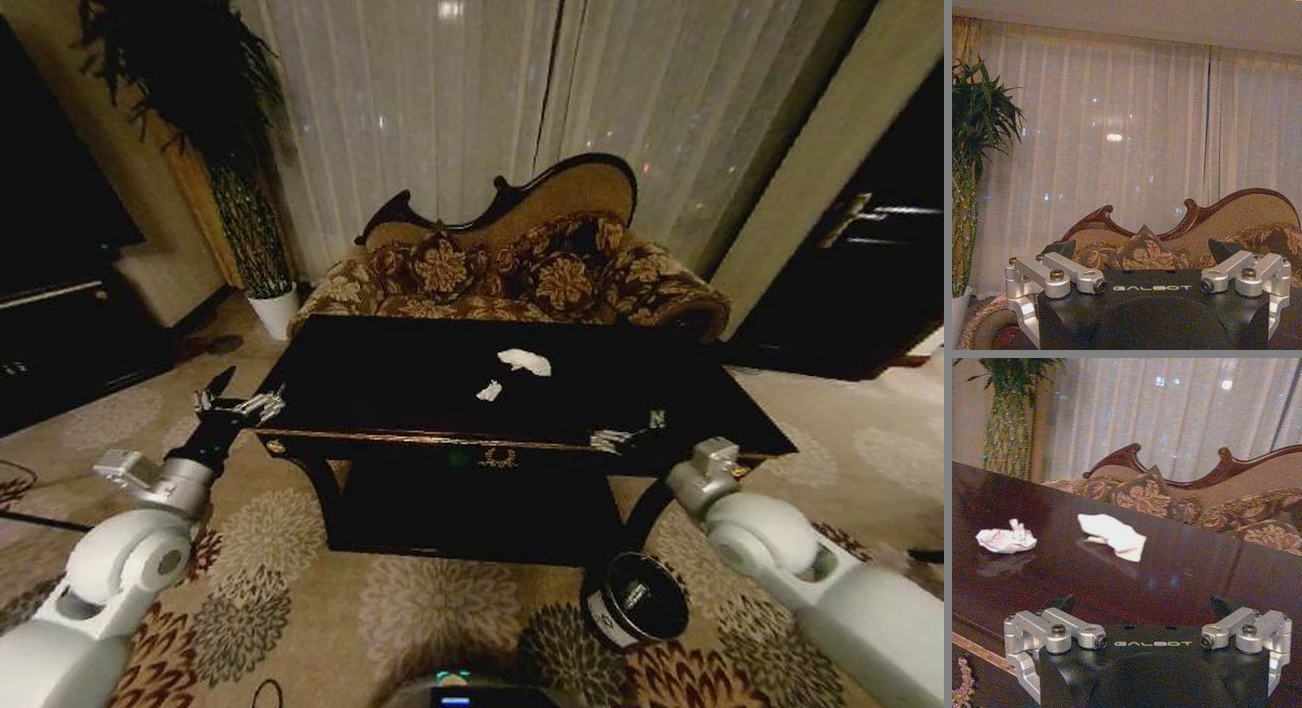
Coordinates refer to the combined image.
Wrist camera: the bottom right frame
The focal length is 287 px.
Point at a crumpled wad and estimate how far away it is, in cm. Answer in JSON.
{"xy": [1006, 539], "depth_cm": 35.0}
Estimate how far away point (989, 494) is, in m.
0.58
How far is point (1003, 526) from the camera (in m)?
0.43
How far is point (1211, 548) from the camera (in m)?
0.50
